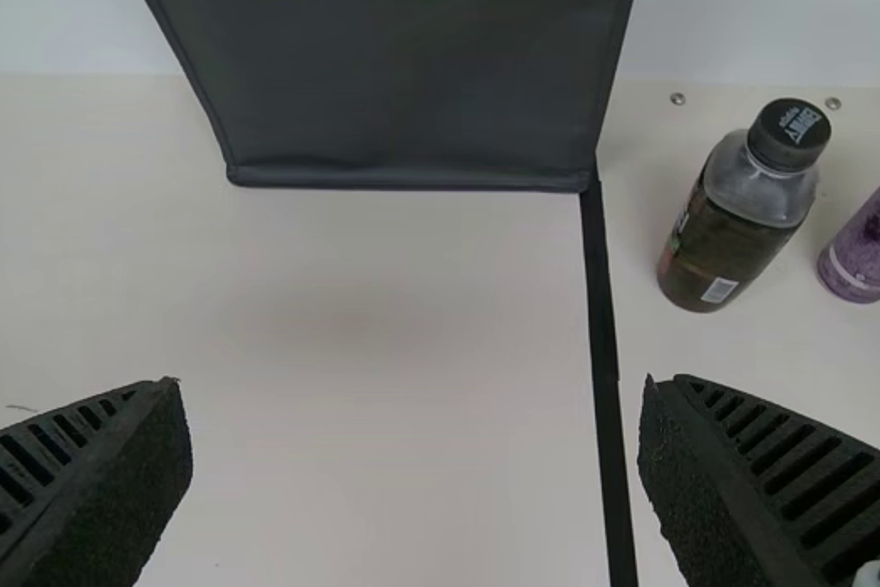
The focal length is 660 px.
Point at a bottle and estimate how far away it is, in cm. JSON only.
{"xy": [753, 195], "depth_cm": 38.3}
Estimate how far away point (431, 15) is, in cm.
40.2
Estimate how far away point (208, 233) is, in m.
0.522
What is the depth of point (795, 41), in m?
0.567
